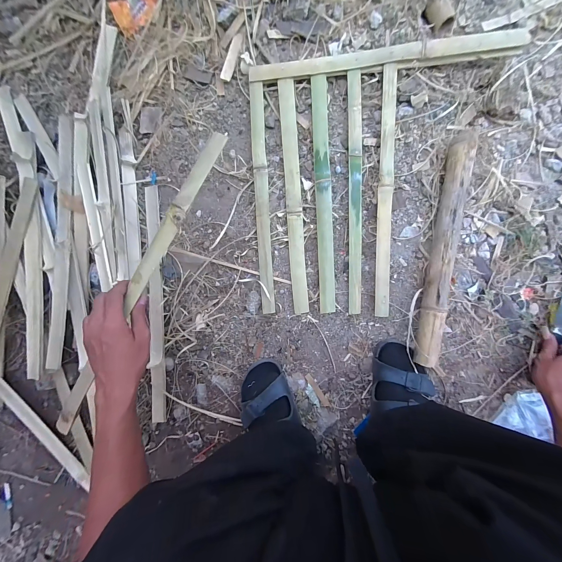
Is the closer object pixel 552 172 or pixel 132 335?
pixel 132 335

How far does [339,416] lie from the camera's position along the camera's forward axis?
20.39 inches

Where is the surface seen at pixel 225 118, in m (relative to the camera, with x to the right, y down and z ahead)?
(-0.117, -0.343, 0.520)

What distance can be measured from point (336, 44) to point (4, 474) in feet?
3.714

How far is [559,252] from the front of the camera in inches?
18.44

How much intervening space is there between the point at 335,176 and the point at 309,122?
0.121 meters

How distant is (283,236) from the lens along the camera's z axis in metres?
0.517

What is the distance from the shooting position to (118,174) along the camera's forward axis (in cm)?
49.3

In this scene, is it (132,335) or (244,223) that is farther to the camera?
(244,223)

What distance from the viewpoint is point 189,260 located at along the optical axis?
528mm

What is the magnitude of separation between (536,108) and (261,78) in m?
0.521

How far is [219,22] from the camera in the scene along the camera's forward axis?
49.1 cm

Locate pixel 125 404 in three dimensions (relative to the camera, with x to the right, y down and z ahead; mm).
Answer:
(-198, 157, 313)

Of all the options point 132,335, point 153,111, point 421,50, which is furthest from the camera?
point 153,111

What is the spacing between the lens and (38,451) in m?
0.522

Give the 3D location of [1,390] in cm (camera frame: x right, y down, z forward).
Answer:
(-58.7, 22.9, 51.6)

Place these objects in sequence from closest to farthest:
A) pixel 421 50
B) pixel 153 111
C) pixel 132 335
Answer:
pixel 132 335 → pixel 421 50 → pixel 153 111

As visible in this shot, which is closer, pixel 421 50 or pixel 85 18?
pixel 421 50

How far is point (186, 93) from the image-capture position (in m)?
0.519

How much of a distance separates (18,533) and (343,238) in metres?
0.941

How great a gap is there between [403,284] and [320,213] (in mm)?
222

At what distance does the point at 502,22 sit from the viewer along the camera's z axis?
0.454m

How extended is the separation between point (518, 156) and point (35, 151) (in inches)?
38.08
